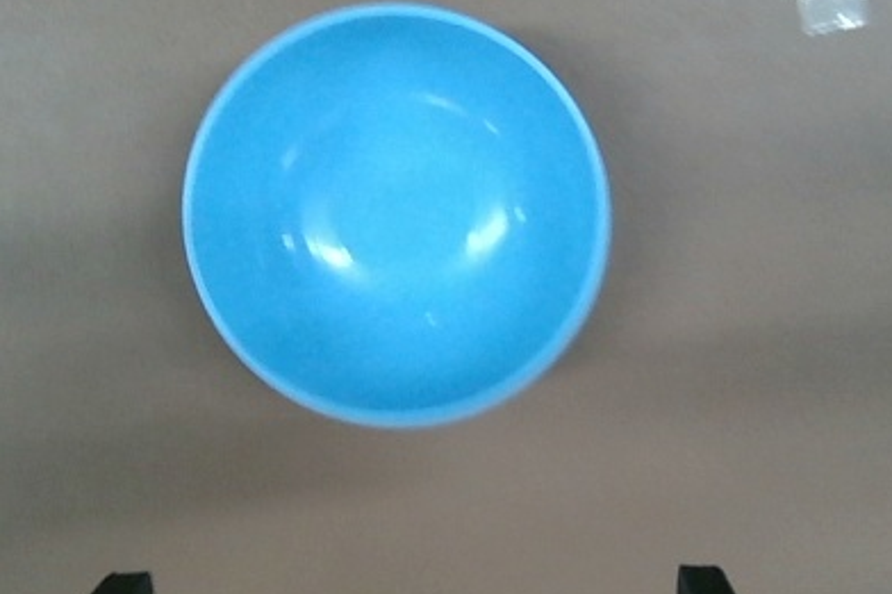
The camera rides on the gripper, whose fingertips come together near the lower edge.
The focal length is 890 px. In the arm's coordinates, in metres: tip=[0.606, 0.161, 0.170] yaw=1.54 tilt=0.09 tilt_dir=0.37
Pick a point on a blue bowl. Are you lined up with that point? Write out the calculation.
Blue bowl: pixel (397, 217)
Where the gripper would land: (432, 355)
Gap right in the image ≈ -0.012 m
Gap up in the image ≈ 0.048 m
Image right, in the arm's axes = (cos(yaw), sin(yaw)) = (cos(1.54), sin(1.54)) = (0.031, 1.000)
Image up, in the arm's axes = (-sin(yaw), cos(yaw)) = (-1.000, 0.031)
Move = gap right × image right + gap up × image up = -0.012 × (0.031, 1.000) + 0.048 × (-1.000, 0.031) = (-0.048, -0.011) m
Target = tip + move = (0.606, 0.161) + (-0.048, -0.011) = (0.558, 0.150) m
Length of the move = √((-0.048)² + (-0.011)²) = 0.049 m
Lined up (within 0.02 m)? 0.049 ≥ 0.02, so no
